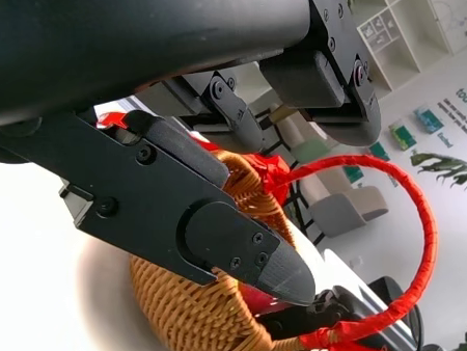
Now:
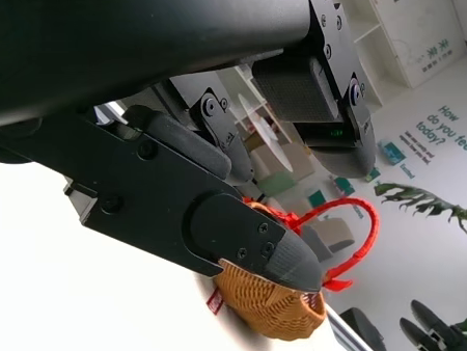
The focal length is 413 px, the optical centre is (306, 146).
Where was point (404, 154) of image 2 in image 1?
[442, 122]
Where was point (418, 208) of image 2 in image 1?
[456, 179]
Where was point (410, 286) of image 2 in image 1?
[445, 256]
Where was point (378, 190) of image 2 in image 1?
[414, 160]
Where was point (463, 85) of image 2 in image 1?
out of view
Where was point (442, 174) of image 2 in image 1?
out of view
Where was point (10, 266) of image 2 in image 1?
[22, 258]
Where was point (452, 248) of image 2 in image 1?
out of view
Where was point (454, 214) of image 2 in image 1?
out of view
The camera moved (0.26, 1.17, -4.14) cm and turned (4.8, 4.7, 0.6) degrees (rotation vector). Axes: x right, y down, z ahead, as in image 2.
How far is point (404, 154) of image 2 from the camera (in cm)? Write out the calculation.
Match in image 1: (442, 122)
Lens distortion: small
Corrected for the turn = (442, 122) rotated by (-4.8, -4.7, -0.6) degrees = (405, 156)
Parallax in y = 156 − 154 = 2 px, too small to triangulate
Estimated depth ≈ 365.3 cm
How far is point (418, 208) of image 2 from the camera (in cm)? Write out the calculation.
Match in image 1: (456, 179)
Lens distortion: small
Corrected for the turn = (456, 179) rotated by (-4.8, -4.7, -0.6) degrees = (420, 211)
Parallax in y = 211 − 208 = 3 px, too small to triangulate
Estimated depth ≈ 207.2 cm
